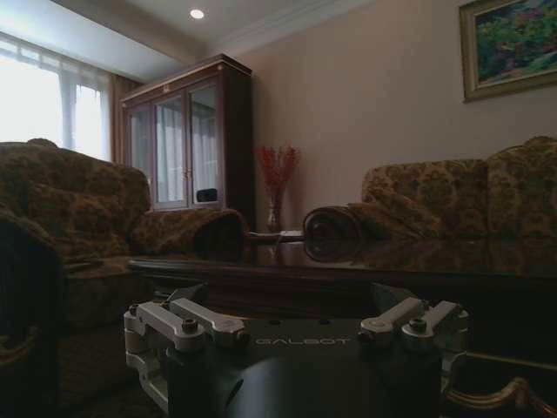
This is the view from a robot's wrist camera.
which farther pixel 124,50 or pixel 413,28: pixel 124,50
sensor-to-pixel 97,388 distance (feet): 3.6
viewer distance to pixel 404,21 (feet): 8.0
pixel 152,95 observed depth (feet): 11.2
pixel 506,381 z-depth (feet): 1.3
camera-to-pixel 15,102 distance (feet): 9.9
